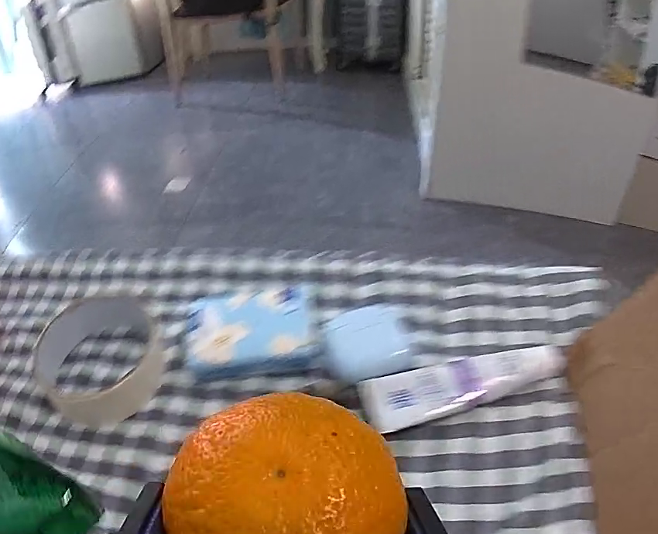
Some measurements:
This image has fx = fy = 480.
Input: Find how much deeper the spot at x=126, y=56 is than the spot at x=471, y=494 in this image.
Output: about 1.97m
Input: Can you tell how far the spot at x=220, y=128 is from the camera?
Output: about 1.68m
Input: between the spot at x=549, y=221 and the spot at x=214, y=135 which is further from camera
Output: the spot at x=214, y=135
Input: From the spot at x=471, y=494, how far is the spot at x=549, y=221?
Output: about 1.22m
